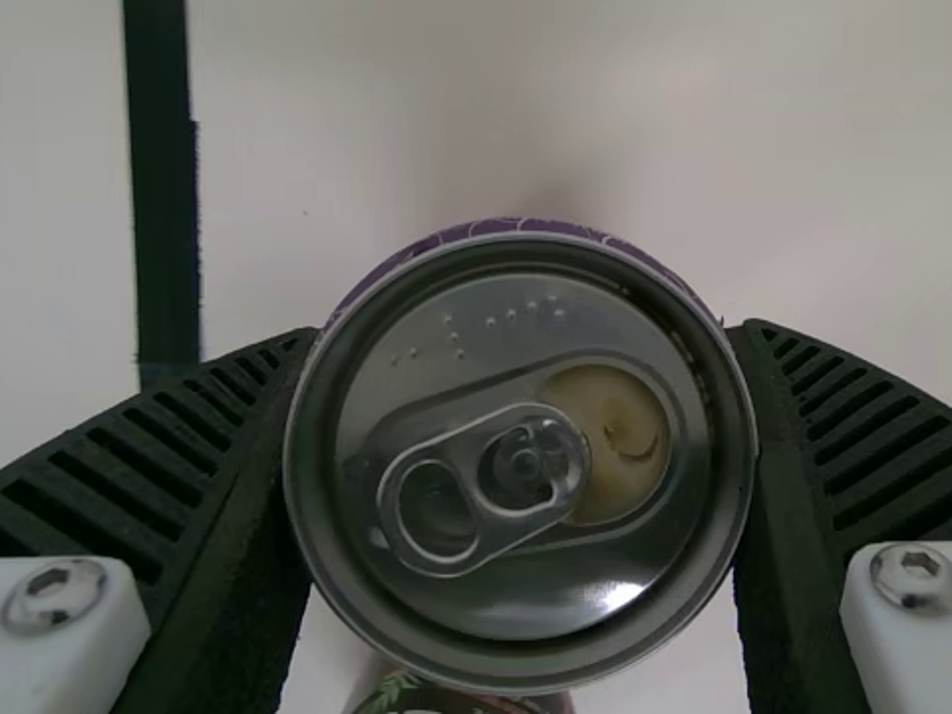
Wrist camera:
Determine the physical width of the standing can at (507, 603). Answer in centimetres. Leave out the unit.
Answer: 5.4
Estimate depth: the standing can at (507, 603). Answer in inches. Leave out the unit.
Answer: 3.6
